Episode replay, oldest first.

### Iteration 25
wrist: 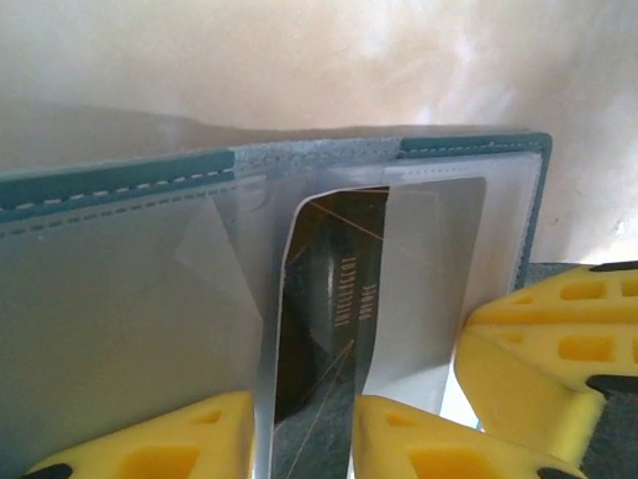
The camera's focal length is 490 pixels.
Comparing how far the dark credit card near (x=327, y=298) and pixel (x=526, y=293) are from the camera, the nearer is the dark credit card near (x=327, y=298).
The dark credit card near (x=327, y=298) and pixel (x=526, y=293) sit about 6 centimetres from each other.

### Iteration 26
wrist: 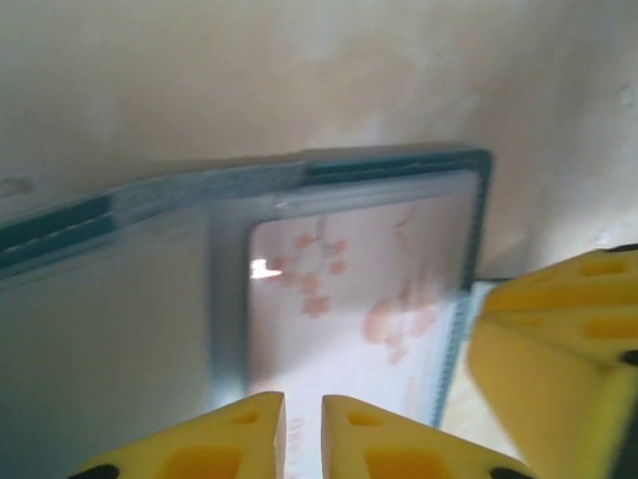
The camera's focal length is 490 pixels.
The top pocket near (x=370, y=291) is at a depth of 13 centimetres.
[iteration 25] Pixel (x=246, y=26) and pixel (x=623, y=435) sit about 9 centimetres from each other.
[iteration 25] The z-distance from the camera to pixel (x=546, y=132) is 14 centimetres.
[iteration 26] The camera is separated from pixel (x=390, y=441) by 7 centimetres.
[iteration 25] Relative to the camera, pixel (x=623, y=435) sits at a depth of 9 centimetres.
